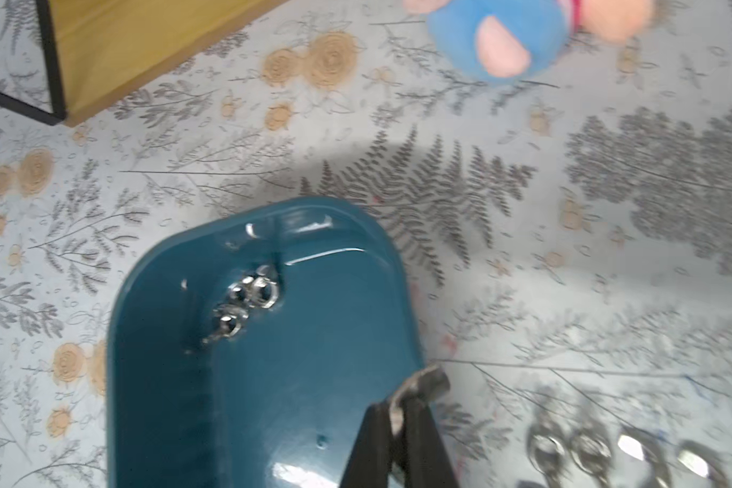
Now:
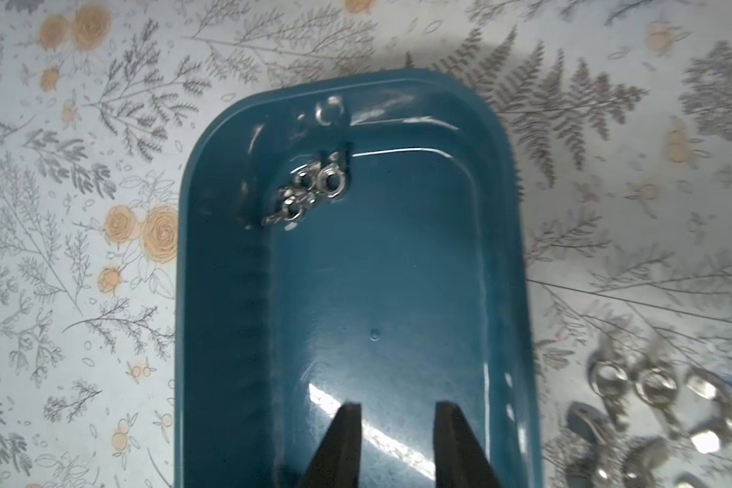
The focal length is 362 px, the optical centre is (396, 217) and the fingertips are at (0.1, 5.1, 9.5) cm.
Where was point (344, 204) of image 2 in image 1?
[279, 311]
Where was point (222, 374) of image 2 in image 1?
out of view
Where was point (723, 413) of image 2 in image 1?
[655, 472]
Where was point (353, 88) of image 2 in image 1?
[266, 217]
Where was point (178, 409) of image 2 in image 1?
out of view
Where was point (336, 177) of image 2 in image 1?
[269, 288]
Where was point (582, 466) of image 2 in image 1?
out of view
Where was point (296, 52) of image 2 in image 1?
[225, 172]
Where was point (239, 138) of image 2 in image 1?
[165, 273]
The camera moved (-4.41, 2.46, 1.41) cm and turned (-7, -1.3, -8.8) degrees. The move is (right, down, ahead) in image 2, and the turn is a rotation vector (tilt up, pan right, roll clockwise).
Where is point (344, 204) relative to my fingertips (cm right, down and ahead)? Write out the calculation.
In image 1: (279, 311)
Lens distortion: small
Without the rotation = (279, 311) rotated by (7, 1.3, 8.8) degrees = (281, 247)
Shift in x = 281 − 344 = -63 px
Pixels from centre = 281 − 396 = -115 px
Depth = (focal length × move right − pixels from centre × move ahead) ÷ shift = (362 × (-4.41) − (-115) × 1.41) ÷ (-63) = (-1596.42 − (-162.15)) ÷ (-63) = -1434.27 ÷ (-63) = 22.8 cm
Right of the camera = (x − centre x) × depth ÷ focal length = (344 − 396) × 22.8 ÷ 362 = -3.3 cm
Down from the camera = (y − centre y) × depth ÷ focal length = (204 − 217) × 22.8 ÷ 362 = -0.8 cm
Offset = (right, down, depth) − fingertips = (-3.3, -0.8, 22.8) − (0.1, 5.1, 9.5) = (-3.4, -5.9, 13.3) cm
Between the fingers? no
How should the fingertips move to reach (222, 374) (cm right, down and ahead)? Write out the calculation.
In image 1: out of view, so can't triangulate
Estimated depth ≈ 19.6 cm
Right of the camera ≈ -9.5 cm
Down from the camera ≈ 7.9 cm
Offset = (right, down, depth) − fingertips = (-9.5, 7.9, 19.6) − (0.1, 5.1, 9.5) = (-9.6, 2.8, 10.1) cm
Between the fingers? no
